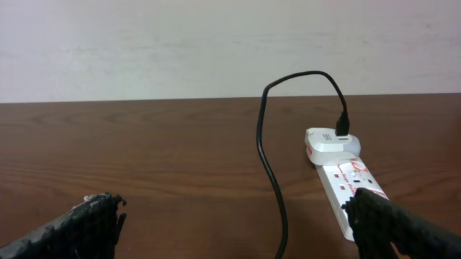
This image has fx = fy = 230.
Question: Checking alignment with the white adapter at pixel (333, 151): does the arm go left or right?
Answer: right

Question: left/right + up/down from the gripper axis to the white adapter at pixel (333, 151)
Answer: right by 14.7 cm and down by 9.4 cm

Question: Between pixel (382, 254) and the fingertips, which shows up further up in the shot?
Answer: the fingertips

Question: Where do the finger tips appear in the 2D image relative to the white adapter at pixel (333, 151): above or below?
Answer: below

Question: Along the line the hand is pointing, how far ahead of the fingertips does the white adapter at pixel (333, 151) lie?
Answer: ~21.4 cm

